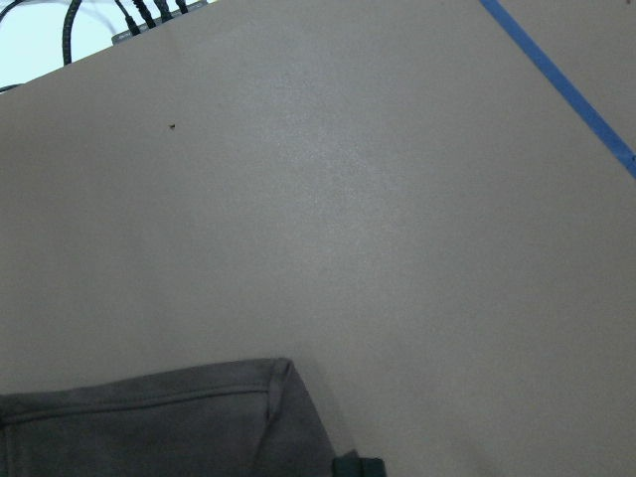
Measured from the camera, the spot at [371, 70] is 28.3 cm away.
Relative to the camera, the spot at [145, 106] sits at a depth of 28.1 cm.
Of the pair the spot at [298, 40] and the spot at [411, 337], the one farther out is the spot at [298, 40].
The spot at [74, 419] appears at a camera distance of 21.7 cm.
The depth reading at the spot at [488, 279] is 23.2 cm.
